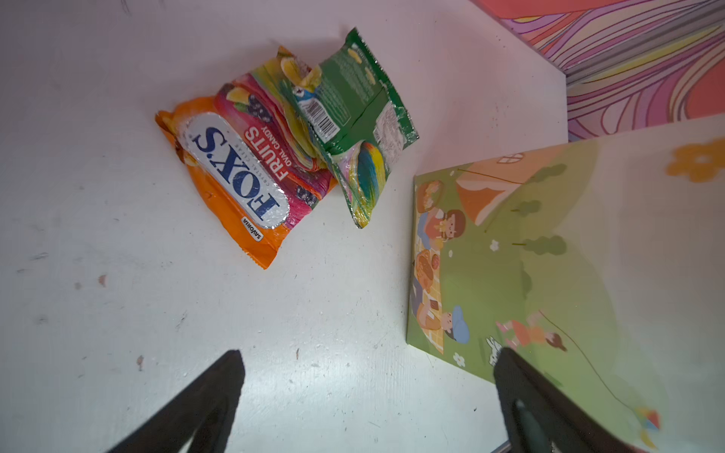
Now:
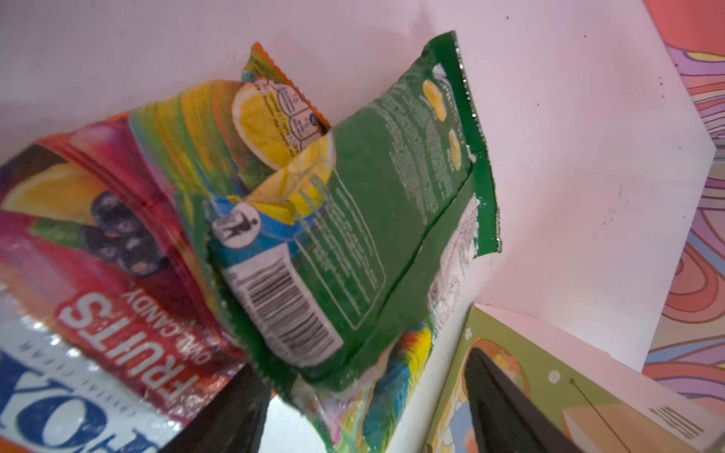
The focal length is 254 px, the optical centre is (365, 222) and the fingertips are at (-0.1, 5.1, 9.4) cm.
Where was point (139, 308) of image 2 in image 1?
[266, 134]
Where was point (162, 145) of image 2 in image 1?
[262, 79]
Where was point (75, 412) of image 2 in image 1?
[250, 180]
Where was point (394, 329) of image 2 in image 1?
[360, 137]
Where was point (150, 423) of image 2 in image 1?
[274, 190]
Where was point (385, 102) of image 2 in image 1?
[333, 55]
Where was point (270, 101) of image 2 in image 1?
[292, 63]
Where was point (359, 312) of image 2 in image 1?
[343, 120]
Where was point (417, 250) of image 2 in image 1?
[363, 112]
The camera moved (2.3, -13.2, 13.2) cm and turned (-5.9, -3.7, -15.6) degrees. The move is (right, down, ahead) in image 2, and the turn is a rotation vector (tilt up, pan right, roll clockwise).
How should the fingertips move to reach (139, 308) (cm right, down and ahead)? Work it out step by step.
In image 1: (266, 134)
Lens distortion: small, but non-square pixels can throw off triangulation
Depth by eye ≈ 7.6 cm
Right of the camera ≈ -6.8 cm
Down from the camera ≈ 2.4 cm
Offset = (right, down, depth) - fingertips = (-6.8, 2.4, 7.6) - (-0.1, 5.1, 9.4) = (-6.7, -2.7, -1.8) cm
If I closed now, would that point be between the fingertips? no
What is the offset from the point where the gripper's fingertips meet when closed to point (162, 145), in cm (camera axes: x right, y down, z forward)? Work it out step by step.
In image 1: (262, 79)
Lens distortion: small
With the camera's turn undone = (262, 79) rotated by (5.9, 3.7, 15.6) degrees = (321, 24)
Parallax in x = 321 - 162 = 159 px
Pixels from centre = 321 - 365 = -44 px
Depth = (focal length × move right - pixels from centre × move ahead) / parallax = (254 × 2.3 - (-44) × 13.2) / 159 = (584.2 - (-580.8)) / 159 = 1165 / 159 = 7.3 cm
Right of the camera = (x - centre x) × depth / focal length = (162 - 365) × 7.3 / 254 = -5.8 cm
Down from the camera = (y - centre y) × depth / focal length = (145 - 222) × 7.3 / 254 = -2.2 cm
Offset = (right, down, depth) - fingertips = (-5.8, -2.2, 7.3) - (-0.1, 5.1, 9.4) = (-5.7, -7.3, -2.1) cm
If I closed now, would that point be between the fingertips? no
